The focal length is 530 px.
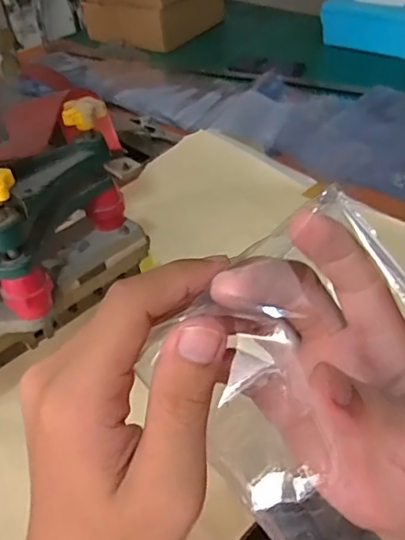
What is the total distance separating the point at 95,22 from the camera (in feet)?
4.502

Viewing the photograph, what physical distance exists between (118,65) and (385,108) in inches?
27.43

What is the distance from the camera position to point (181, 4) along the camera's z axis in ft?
4.235

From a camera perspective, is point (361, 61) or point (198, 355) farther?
point (361, 61)

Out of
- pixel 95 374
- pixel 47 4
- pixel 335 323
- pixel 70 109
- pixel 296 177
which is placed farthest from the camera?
pixel 47 4

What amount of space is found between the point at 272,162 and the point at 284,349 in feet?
2.220

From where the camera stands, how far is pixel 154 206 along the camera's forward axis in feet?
2.519

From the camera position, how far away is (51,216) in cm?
44.4

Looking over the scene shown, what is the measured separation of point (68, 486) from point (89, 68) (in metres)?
1.289

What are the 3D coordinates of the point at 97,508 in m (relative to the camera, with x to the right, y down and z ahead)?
(-0.033, 0.075, 0.172)

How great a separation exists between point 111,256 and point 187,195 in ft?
0.952

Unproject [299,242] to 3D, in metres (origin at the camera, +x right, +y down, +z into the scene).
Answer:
(0.032, -0.009, 0.175)

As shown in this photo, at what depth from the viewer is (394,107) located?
90.7 cm

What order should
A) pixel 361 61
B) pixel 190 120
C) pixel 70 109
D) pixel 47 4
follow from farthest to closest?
pixel 47 4 → pixel 361 61 → pixel 190 120 → pixel 70 109

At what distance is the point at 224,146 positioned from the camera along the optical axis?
833 mm

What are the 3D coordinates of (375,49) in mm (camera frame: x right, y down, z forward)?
(387, -491, 1152)

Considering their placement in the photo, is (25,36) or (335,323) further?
(25,36)

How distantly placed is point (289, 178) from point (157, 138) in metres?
0.272

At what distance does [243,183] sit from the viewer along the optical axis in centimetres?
79.3

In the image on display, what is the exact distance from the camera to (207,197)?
2.568ft

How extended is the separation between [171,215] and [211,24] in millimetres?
854

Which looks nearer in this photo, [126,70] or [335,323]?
[335,323]

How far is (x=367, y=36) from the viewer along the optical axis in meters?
1.154
